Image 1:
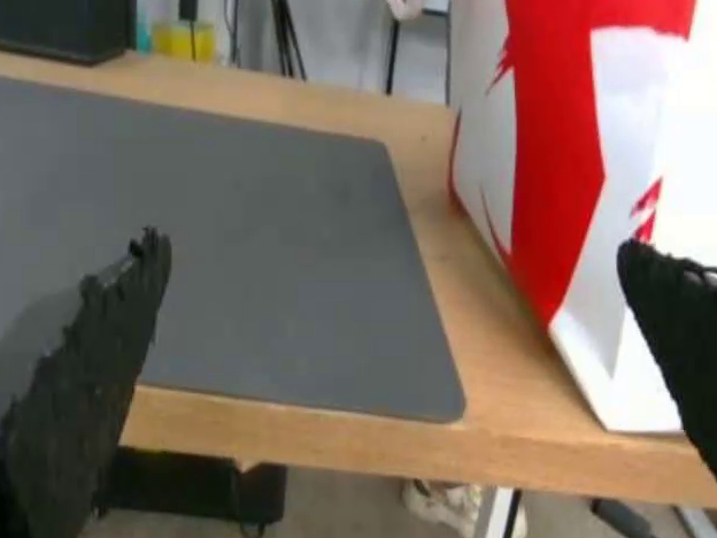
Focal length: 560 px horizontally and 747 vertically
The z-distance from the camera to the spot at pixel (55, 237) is 33 centimetres.
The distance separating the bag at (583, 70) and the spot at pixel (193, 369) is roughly 21 centimetres.
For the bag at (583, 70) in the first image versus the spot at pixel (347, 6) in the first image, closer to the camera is the bag at (583, 70) in the first image.
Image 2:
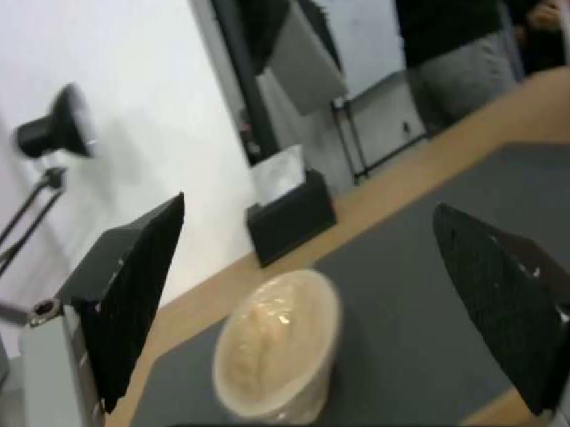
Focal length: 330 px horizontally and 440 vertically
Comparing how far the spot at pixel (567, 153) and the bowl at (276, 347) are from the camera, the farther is the spot at pixel (567, 153).
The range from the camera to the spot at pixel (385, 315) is 42 centimetres.
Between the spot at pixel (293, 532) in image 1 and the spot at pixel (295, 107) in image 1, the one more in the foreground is the spot at pixel (295, 107) in image 1.
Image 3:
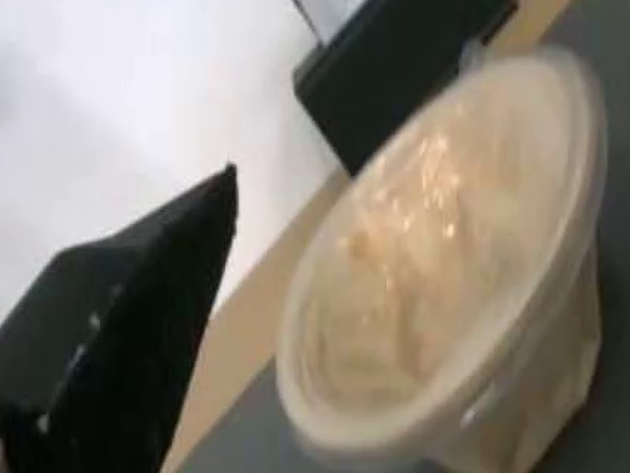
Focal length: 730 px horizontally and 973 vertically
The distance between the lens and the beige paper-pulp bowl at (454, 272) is 33 centimetres.
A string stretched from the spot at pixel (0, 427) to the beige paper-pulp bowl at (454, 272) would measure 27 centimetres.
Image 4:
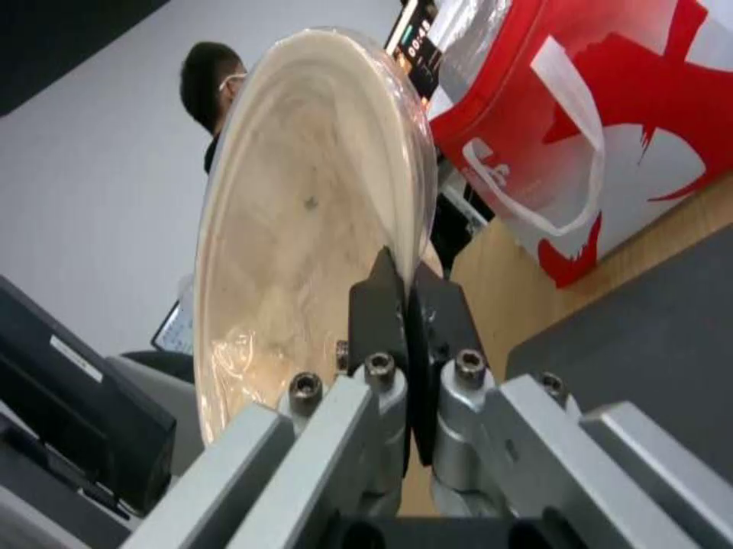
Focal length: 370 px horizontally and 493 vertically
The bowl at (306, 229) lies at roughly 19 centimetres from the camera.
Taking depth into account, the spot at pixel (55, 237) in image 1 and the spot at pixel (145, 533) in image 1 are 105 centimetres apart.
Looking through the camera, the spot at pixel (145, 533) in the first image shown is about 123 centimetres away.
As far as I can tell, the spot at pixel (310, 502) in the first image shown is 139 centimetres from the camera.
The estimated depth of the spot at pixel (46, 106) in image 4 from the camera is 276 centimetres.
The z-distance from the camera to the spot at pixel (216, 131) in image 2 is 84 centimetres.
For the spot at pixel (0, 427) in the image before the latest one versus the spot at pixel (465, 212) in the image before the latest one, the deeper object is the spot at pixel (465, 212) in the image before the latest one.
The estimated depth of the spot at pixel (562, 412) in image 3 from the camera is 25 centimetres.
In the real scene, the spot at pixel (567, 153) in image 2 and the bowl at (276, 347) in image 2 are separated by 53 centimetres, point to point.
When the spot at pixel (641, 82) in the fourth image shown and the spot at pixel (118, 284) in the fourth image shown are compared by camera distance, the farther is the spot at pixel (118, 284) in the fourth image shown.
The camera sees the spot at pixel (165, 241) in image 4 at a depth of 275 centimetres.
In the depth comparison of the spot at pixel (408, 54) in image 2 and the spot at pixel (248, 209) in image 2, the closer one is the spot at pixel (248, 209) in image 2.
